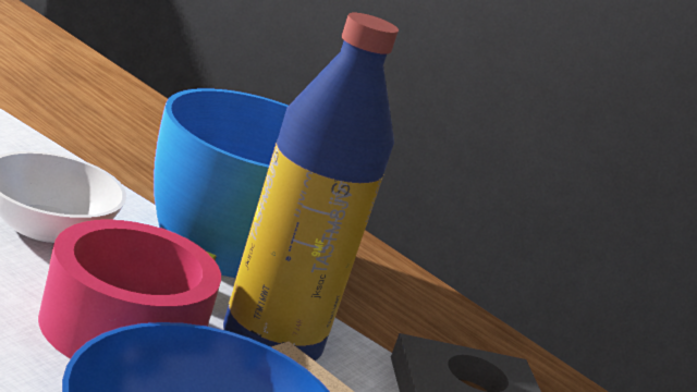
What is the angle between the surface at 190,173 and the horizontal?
87 deg
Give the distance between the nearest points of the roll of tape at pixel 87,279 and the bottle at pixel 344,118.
18 mm
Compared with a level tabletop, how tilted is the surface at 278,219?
90 deg
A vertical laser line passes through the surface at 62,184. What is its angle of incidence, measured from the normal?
56 deg
